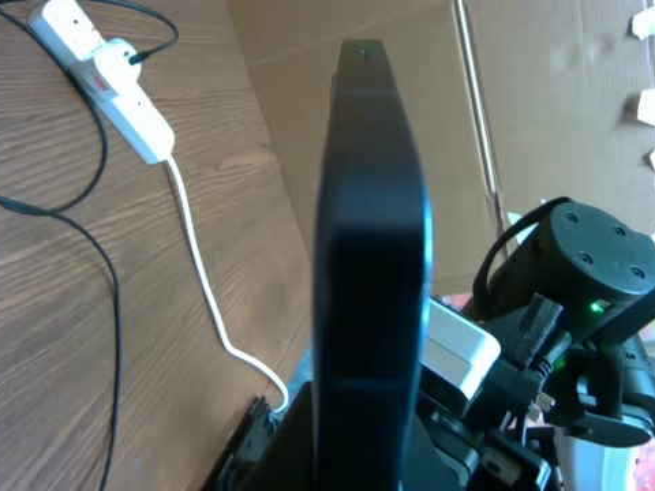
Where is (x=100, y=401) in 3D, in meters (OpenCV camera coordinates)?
(-0.238, 0.164, 0.463)

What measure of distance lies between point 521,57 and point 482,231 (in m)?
0.35

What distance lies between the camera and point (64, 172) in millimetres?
475

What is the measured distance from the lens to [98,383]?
0.47m

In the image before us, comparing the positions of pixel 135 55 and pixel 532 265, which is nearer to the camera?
pixel 532 265

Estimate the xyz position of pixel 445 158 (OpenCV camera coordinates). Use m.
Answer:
(0.248, -0.182, 0.928)

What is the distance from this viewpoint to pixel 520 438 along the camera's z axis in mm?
200

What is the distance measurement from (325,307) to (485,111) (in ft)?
3.05

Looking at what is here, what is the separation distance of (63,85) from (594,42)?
85.9 centimetres

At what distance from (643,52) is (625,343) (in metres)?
0.78

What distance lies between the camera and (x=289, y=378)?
86.4cm

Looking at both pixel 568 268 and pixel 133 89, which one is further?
pixel 133 89

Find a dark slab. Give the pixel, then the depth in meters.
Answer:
[370, 273], 0.044 meters

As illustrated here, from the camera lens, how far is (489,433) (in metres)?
0.20

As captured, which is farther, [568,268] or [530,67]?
[530,67]

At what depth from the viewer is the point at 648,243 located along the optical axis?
0.23 m

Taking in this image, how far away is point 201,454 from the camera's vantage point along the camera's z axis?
59.2cm

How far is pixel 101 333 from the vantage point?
482 mm
